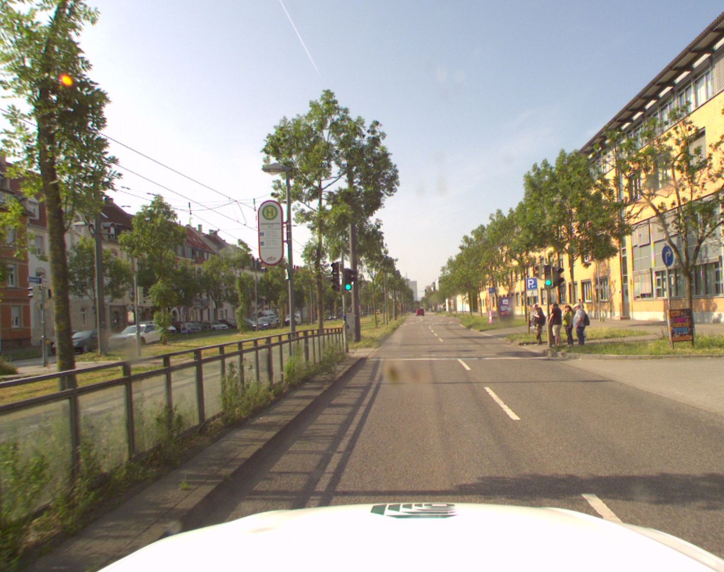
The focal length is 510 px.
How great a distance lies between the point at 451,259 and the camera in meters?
79.2

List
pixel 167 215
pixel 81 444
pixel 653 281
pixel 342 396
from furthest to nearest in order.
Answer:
pixel 653 281 > pixel 167 215 > pixel 342 396 > pixel 81 444

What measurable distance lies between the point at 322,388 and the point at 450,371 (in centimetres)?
439

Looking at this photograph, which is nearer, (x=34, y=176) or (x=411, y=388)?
(x=34, y=176)

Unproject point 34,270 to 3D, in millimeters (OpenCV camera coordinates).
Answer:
(-29869, -1340, 50461)

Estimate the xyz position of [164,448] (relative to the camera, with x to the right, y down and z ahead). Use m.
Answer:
(-1.78, 1.48, 4.83)

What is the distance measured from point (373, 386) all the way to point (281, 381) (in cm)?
226

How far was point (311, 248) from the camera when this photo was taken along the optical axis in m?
17.0

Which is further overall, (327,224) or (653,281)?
(653,281)

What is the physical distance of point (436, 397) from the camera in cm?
888

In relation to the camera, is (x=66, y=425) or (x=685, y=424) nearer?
(x=66, y=425)

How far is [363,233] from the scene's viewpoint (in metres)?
28.2

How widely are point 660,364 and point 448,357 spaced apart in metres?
6.46

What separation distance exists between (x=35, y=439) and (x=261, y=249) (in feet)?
23.4

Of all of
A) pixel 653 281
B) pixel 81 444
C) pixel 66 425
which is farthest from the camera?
pixel 653 281

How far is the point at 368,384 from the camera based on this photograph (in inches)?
427

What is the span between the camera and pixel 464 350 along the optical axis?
19.6m

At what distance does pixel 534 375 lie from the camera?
37.8 ft

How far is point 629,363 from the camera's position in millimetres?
12894

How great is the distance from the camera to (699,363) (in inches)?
455

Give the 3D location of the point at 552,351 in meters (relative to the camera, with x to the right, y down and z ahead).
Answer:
(6.31, 2.13, 16.36)

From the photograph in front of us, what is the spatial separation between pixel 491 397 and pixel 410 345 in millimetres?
14148

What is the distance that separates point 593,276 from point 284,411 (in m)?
40.4
